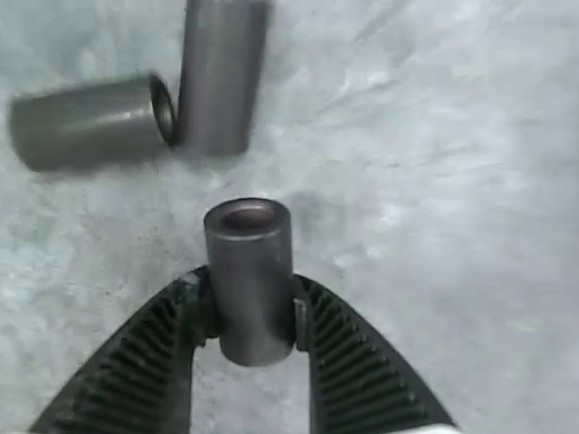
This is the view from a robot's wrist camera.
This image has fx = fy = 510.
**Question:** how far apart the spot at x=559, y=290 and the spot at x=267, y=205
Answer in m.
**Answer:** about 0.097 m

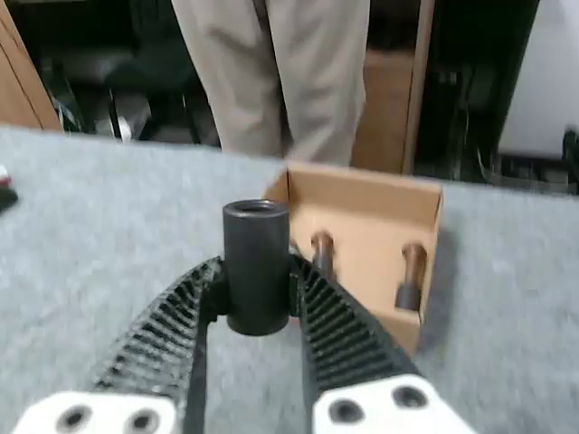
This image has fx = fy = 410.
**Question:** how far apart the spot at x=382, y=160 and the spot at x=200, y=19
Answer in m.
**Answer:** about 0.650 m

